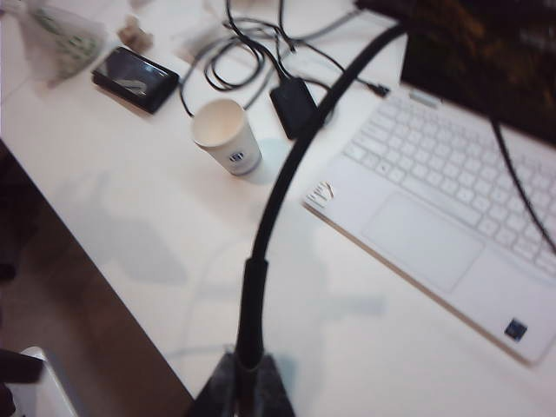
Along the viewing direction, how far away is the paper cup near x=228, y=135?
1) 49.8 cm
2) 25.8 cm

1)

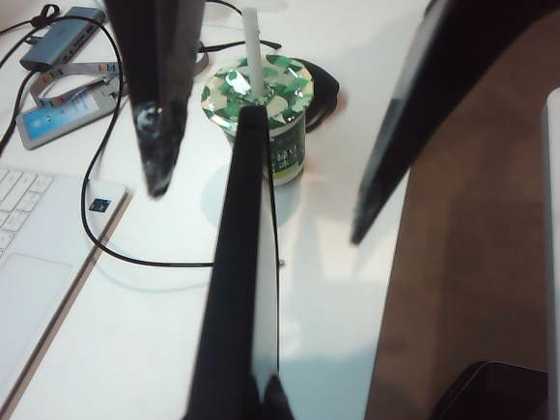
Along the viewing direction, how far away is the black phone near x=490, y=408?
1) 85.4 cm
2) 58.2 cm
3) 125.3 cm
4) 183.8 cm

1)

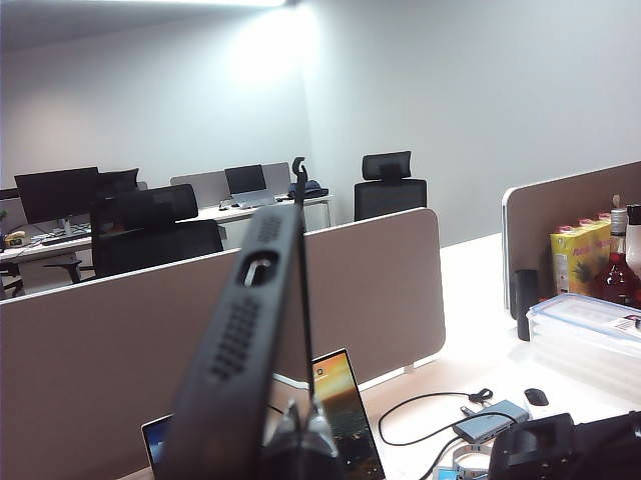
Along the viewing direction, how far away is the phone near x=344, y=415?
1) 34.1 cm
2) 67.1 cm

2)

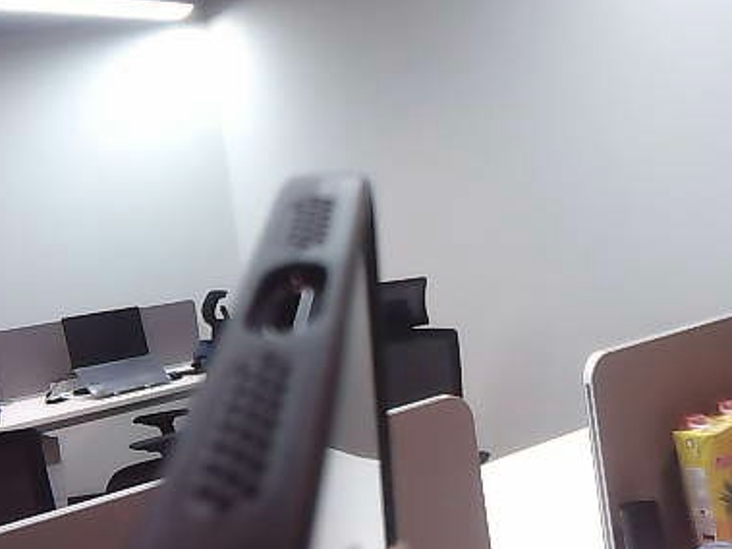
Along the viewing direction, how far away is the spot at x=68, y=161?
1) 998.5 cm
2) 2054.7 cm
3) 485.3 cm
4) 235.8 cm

3)

